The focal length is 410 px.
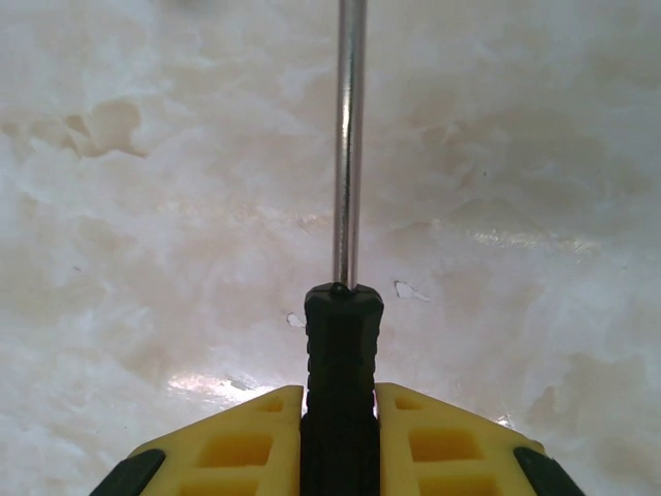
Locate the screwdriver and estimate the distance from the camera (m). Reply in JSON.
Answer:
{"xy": [344, 341], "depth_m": 0.079}

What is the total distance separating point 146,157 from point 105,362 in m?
0.11

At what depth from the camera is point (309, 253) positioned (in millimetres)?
184

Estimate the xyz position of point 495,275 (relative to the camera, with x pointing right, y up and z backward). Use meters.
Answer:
(0.070, -0.010, -0.173)

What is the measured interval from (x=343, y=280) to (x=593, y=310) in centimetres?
13.5

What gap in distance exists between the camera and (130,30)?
0.613ft

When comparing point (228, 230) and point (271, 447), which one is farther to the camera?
point (228, 230)

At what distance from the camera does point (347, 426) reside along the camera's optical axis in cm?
7.9

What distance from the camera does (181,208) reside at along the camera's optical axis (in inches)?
7.54

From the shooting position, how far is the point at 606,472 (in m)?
0.17

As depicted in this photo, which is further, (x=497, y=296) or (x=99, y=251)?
(x=99, y=251)

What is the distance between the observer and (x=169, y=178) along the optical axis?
0.19 metres

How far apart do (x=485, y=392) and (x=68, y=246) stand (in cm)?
21.2

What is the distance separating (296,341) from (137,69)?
0.15 meters

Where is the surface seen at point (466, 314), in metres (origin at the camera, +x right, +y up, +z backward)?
(0.059, -0.027, -0.176)

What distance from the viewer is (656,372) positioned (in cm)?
16.6

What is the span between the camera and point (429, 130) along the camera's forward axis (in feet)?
0.56

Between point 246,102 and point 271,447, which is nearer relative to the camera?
point 271,447
